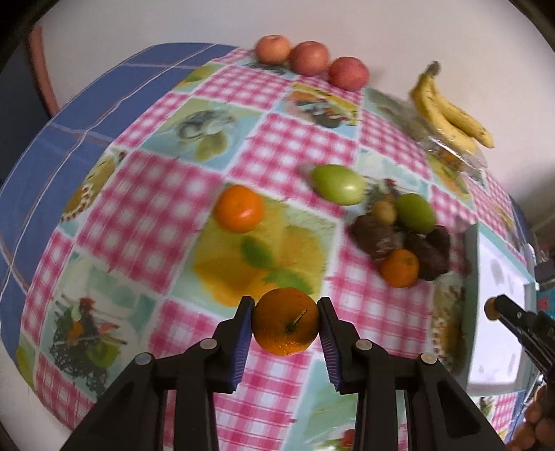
How far do you reckon the pink-checked oilcloth table located at (290, 145) is from the stemmed round orange located at (285, 326)? In cm, please. Format: JSON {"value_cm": 20.6}
What is the distance between the camera and the pink-checked oilcloth table located at (290, 145)? In cm, please. Format: JSON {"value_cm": 24.4}
Measure the straight-line distance from the spot at (234, 398) to the spot at (122, 258). In cm, please. Format: JSON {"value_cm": 14.7}
For this image, determine the depth of the stemmed round orange located at (285, 326). In cm, please. Format: JSON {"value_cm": 9.0}
Can you tell how far the spot at (234, 398) is from the camera? In cm, please. Format: JSON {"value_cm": 12.4}
What distance is there between the spot at (269, 418) and the spot at (223, 425)? In cm, please. Format: JSON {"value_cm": 3.6}
I'm checking: the spot at (223, 425) further than 20 cm from the camera? Format: JSON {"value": false}
